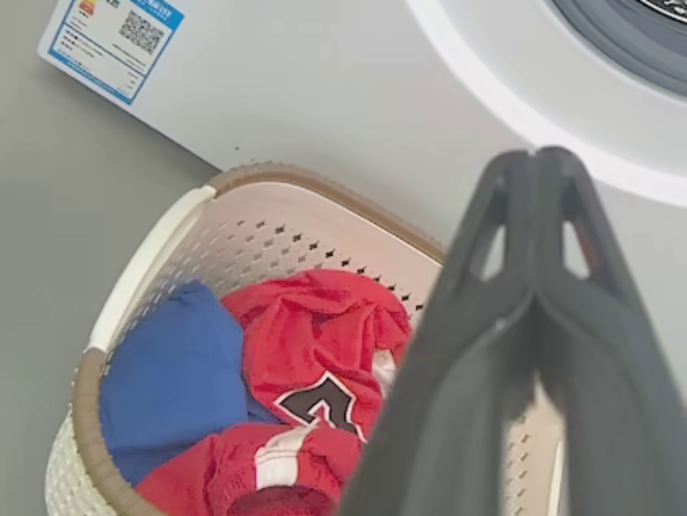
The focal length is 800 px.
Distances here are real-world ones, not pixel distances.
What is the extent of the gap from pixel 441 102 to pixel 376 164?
0.084 m

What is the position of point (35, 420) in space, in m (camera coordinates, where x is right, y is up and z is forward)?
(-0.177, -0.093, 0.560)

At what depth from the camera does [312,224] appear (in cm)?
57.5

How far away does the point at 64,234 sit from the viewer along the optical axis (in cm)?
62.5

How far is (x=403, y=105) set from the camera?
55.9 cm

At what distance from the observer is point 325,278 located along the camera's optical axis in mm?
599

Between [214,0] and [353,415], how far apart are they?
0.288 m

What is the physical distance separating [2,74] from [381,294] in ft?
1.083

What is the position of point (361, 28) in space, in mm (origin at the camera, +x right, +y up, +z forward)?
(9, 149, 526)

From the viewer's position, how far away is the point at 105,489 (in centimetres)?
40.9

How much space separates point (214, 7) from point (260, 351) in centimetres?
22.8

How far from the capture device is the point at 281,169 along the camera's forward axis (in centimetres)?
53.6

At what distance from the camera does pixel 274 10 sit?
540 millimetres

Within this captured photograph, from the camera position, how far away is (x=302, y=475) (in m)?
0.466

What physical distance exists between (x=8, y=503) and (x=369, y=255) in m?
0.246

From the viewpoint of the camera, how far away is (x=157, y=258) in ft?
1.562

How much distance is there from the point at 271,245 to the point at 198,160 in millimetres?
142

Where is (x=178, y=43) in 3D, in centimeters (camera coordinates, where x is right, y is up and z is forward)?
(-11.4, 15.1, 59.2)
